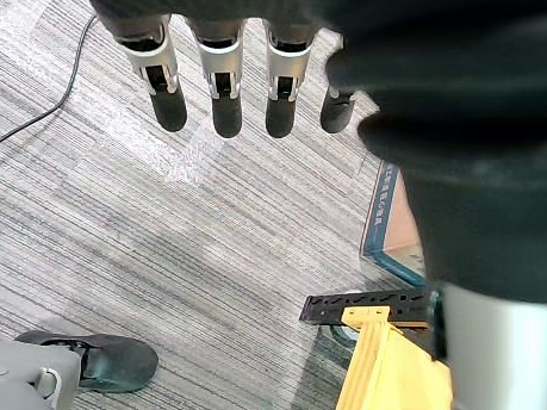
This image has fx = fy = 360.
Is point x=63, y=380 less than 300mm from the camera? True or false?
true
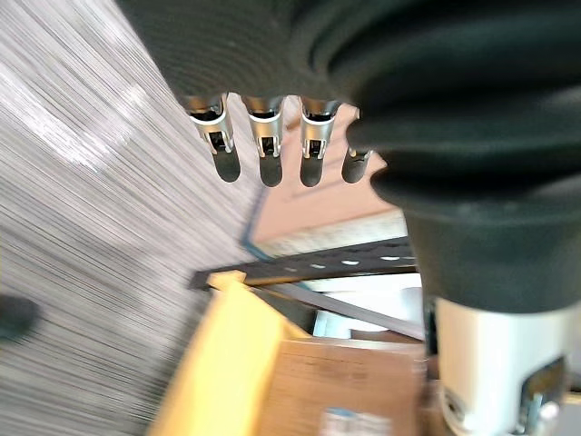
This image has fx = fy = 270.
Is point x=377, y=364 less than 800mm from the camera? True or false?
true
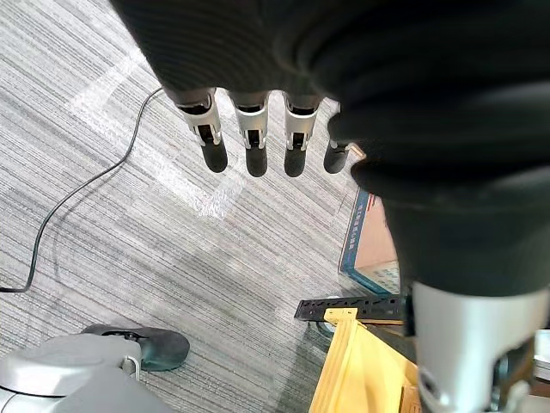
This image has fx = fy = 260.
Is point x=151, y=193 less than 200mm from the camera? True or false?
false
